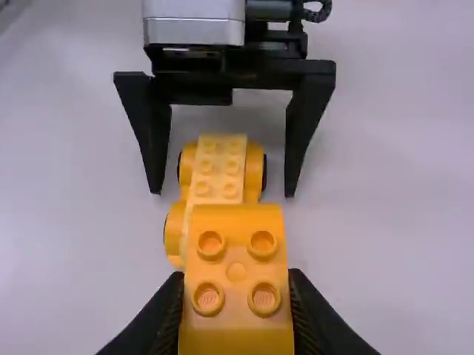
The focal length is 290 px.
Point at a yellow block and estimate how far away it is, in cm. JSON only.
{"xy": [235, 306], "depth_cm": 8.3}
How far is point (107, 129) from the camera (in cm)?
24.9
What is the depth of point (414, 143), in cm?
23.8
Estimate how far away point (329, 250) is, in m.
0.192
